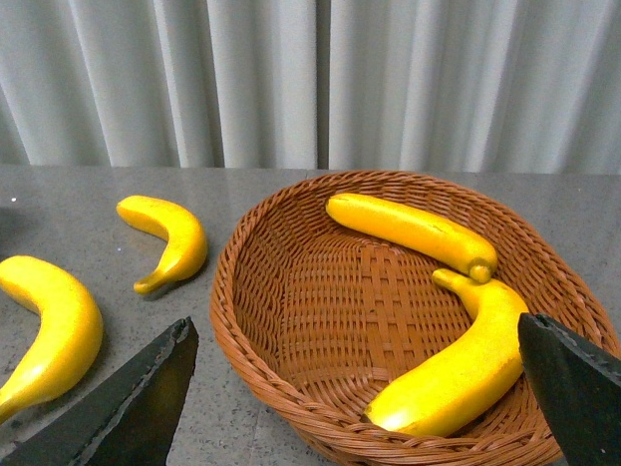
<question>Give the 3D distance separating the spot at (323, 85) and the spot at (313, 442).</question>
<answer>0.510 meters.</answer>
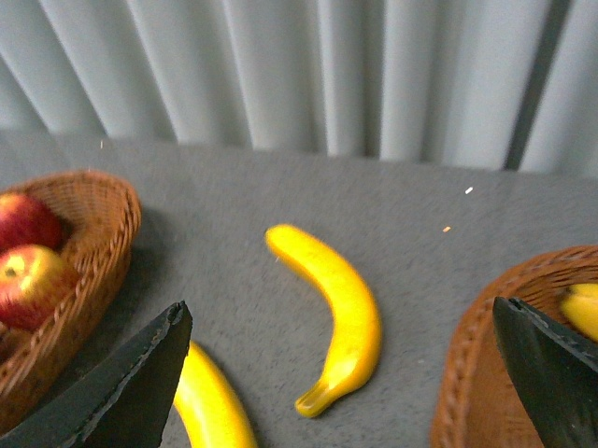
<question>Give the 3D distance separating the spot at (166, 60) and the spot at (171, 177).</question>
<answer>0.171 meters.</answer>
